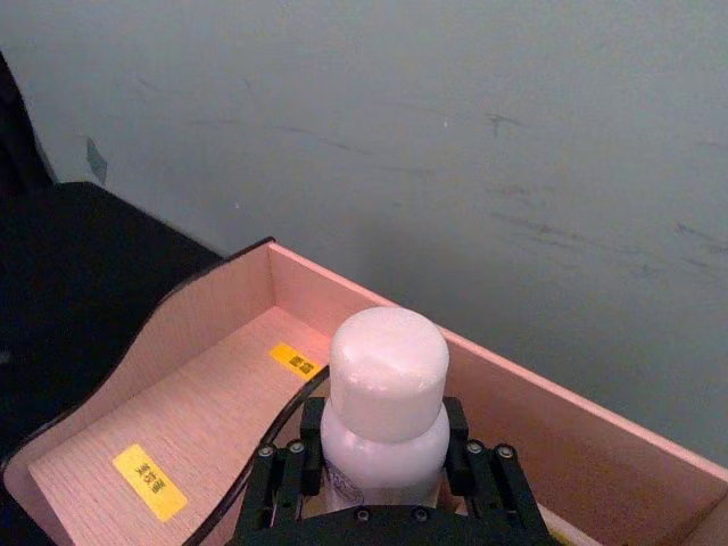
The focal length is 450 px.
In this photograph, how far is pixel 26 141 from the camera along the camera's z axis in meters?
0.777

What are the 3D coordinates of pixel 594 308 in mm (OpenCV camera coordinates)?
(145, 22, 276)

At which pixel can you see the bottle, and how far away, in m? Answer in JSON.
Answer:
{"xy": [387, 369], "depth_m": 0.116}

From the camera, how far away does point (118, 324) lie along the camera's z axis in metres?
0.444

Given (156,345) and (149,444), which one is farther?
(156,345)

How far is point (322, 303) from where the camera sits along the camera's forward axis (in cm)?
29.4

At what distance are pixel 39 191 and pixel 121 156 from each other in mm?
189

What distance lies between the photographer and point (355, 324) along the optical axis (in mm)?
130

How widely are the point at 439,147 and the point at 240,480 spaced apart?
0.224 metres

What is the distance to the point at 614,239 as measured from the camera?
24.9 cm

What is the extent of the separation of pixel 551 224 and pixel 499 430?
124 millimetres

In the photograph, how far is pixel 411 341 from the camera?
123mm

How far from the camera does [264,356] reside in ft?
0.963

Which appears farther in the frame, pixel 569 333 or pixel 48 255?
pixel 48 255

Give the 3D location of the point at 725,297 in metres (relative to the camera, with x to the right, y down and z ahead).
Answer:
(0.187, 0.012, 0.228)

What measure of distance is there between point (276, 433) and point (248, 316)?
13.0cm

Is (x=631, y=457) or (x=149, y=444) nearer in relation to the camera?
(x=631, y=457)

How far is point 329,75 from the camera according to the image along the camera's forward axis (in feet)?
1.053
